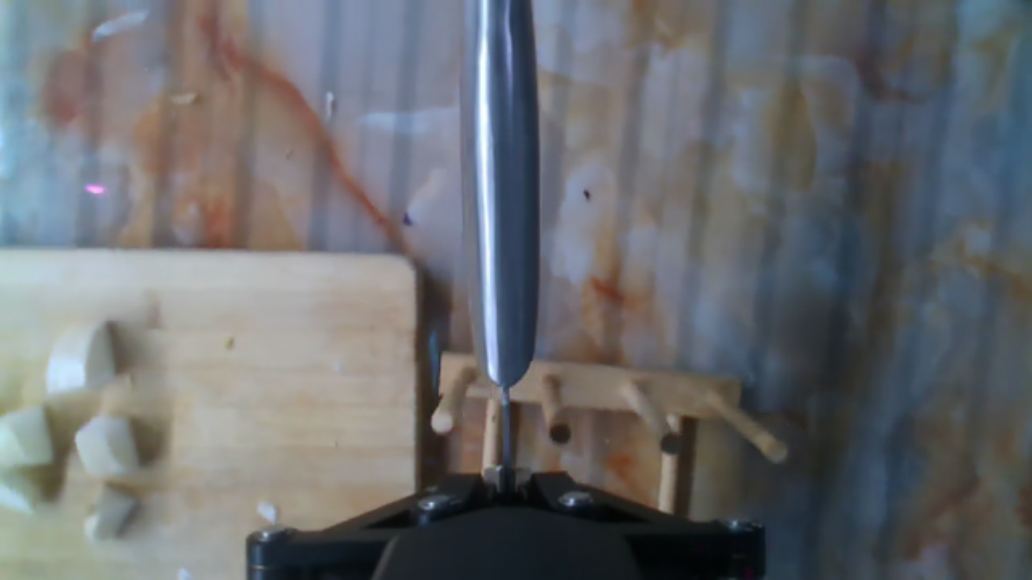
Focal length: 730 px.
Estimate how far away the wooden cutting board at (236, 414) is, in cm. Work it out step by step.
Physical size ≈ 18.4 cm
Edge pixels: (47, 414), (413, 414)
Size in pixels = 413 − 47 = 366 px
Depth = focal length × physical size / size in pixels = 730 × 18.4 / 366 = 36.7 cm
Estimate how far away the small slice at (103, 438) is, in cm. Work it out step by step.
Physical size ≈ 2.9 cm
Edge pixels: (98, 418), (114, 475)
Size in pixels = √((114 − 98)² + (475 − 418)²) = 59 px
Depth = focal length × physical size / size in pixels = 730 × 2.9 / 59 = 35.9 cm
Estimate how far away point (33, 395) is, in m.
0.369
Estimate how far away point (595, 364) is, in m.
0.384
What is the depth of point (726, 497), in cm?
39.6
